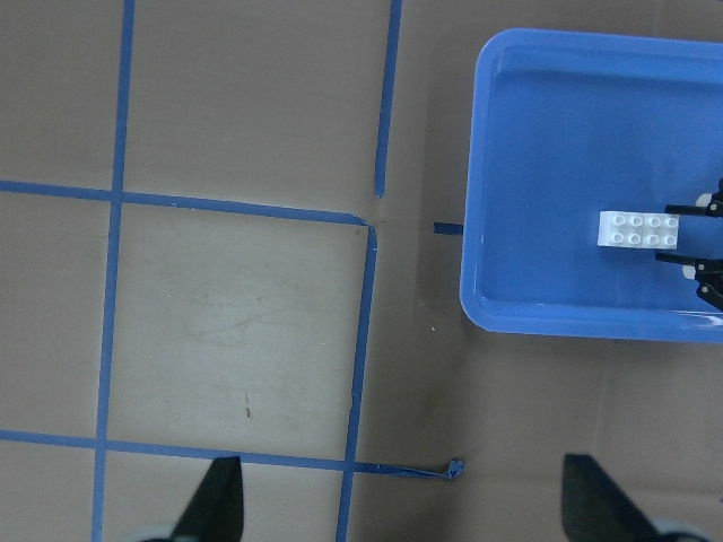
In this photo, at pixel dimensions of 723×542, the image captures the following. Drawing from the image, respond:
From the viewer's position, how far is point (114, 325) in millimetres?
497

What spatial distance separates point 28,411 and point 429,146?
45.9 centimetres

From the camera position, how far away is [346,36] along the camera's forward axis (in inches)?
18.90

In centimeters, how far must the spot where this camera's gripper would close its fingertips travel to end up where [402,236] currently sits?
34.8

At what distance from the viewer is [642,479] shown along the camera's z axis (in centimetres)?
51.8

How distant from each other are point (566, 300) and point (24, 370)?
1.716 ft

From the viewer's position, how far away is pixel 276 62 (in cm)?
48.1

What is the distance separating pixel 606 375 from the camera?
0.51 metres

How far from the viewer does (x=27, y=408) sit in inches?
19.77

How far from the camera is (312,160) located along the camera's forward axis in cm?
48.8

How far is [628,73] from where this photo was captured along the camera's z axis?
0.48m

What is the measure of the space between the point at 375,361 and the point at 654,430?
0.930 feet

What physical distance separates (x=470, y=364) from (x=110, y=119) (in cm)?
40.8

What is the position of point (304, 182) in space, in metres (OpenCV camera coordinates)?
(-0.056, -0.085, 0.490)

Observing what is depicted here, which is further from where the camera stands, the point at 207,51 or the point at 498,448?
the point at 498,448

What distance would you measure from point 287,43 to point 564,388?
1.374ft

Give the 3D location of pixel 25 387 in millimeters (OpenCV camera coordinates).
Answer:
(-325, 110, 501)

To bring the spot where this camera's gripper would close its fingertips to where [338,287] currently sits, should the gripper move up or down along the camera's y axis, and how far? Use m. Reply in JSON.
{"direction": "up", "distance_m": 0.044}

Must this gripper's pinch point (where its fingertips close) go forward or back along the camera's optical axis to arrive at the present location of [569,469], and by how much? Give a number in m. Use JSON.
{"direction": "back", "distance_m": 0.020}

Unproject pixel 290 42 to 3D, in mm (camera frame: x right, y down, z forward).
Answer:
(-67, -211, 480)

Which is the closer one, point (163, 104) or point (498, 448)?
point (163, 104)

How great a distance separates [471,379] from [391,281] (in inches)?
4.86

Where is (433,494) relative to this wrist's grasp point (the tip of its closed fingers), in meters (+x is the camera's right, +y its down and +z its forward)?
(0.055, 0.160, 0.355)

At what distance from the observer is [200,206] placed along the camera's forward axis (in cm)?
49.0
